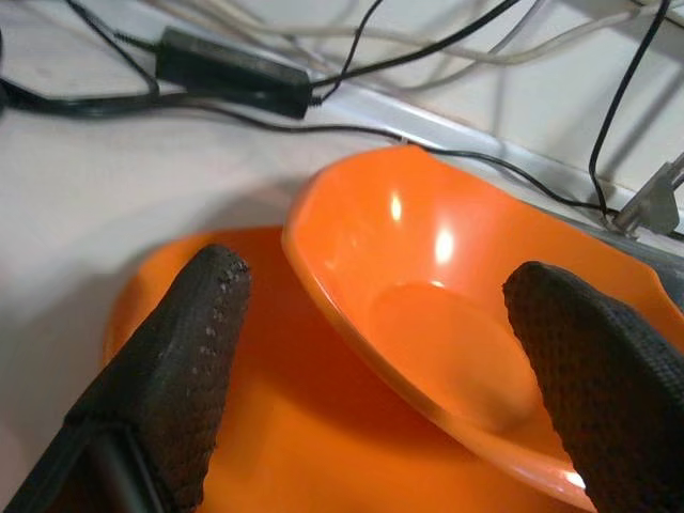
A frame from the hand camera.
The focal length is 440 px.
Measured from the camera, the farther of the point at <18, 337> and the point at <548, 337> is the point at <18, 337>.
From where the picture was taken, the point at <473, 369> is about 21.3cm away.
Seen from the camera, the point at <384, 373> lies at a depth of 11.7cm.
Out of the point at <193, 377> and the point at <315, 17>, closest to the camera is the point at <193, 377>.
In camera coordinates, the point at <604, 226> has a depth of 49.0cm.
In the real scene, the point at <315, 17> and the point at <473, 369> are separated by 33.2cm, point to point.
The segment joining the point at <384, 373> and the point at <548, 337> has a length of 4.6cm.
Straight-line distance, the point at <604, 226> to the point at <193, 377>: 53.6cm.
